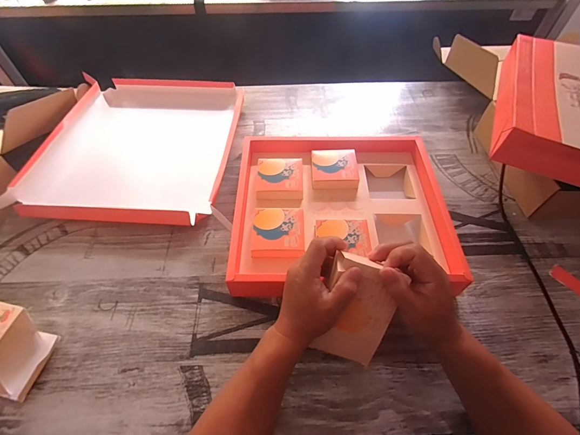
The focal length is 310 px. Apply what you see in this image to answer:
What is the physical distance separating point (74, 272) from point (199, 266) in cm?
21.0

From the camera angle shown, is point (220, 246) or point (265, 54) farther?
point (265, 54)

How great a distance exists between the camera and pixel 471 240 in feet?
1.844

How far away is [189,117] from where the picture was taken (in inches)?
30.63

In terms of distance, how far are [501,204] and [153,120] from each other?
2.587ft

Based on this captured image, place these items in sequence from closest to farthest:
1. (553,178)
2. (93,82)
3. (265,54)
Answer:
(553,178) < (93,82) < (265,54)

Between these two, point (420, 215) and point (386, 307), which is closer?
point (386, 307)

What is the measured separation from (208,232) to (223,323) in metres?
0.173

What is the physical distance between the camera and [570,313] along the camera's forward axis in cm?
48.5

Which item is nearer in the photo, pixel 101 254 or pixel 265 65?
pixel 101 254

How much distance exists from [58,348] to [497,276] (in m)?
0.692

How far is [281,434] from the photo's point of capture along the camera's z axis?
0.395 meters

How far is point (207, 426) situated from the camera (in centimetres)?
34.1

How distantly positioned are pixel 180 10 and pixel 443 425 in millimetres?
1245

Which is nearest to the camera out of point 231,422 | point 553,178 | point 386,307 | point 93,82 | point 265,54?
point 231,422

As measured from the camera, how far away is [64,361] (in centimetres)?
44.4

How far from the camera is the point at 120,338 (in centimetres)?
46.4

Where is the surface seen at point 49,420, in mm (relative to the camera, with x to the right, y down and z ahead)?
(-312, 263, 404)

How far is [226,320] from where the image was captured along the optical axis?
47.9 cm

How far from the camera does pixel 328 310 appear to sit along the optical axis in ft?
1.171

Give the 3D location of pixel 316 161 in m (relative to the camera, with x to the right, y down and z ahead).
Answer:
(0.052, -0.110, 0.614)

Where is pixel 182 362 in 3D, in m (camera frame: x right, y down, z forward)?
(-0.153, 0.207, 0.444)

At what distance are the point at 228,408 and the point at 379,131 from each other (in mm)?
641
